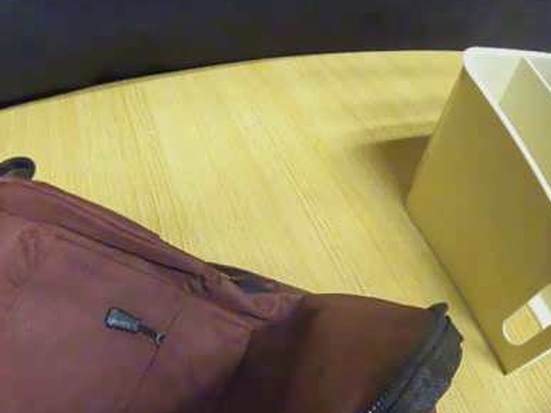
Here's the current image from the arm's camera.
### Which is further into the scene, pixel (479, 23) or the cream bookshelf at (546, 211)?
Pixel (479, 23)

### Of the two, the wooden table at (247, 140) and the maroon schoolbag at (30, 368), which one is farther back?
The wooden table

### what depth is pixel (103, 309) at
(in centimetres)
Approximately 27.0 cm

### depth check: pixel (197, 77) vs pixel (534, 214), which is farther
Pixel (197, 77)

### What's the depth of pixel (151, 323) in this frame? (in centimetres)
Approximately 27.4 cm

### Say which is more distant from the camera: pixel (30, 380) or pixel (114, 185).
Pixel (114, 185)

### Calculate the distance from the maroon schoolbag at (30, 368) to the cream bookshelf at (546, 211). (in centimetres)
Approximately 36.0 cm

